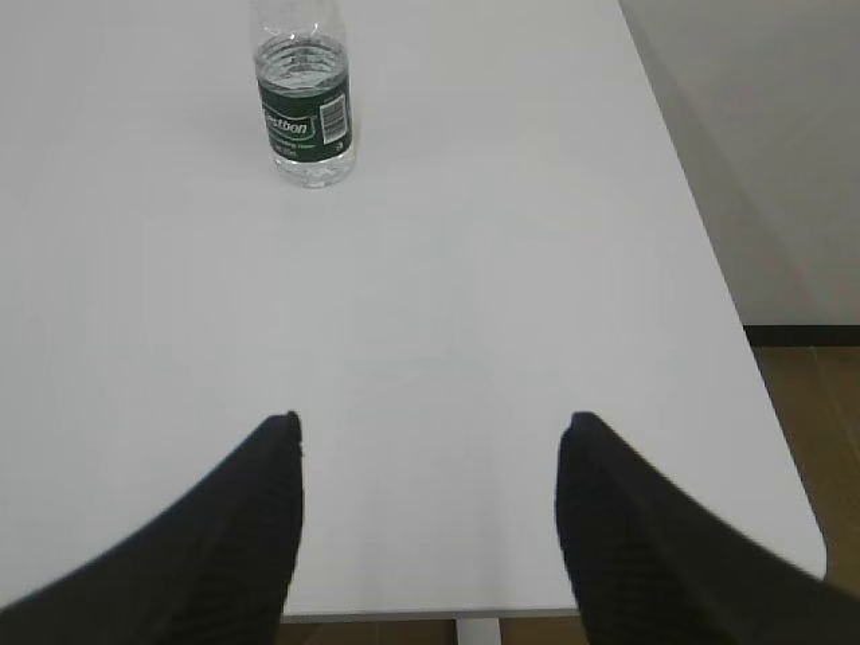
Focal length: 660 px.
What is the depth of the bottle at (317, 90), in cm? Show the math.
True size ≈ 5.5 cm
Edges: (260, 96), (349, 88)
Size in the image = √((349 − 260)² + (96 − 88)²) = 89 px
Depth = focal length × true size ÷ size in the image = 660 × 5.5 ÷ 89 = 40.8 cm
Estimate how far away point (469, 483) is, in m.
0.331
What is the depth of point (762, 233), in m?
1.013
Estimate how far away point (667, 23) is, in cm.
71.9
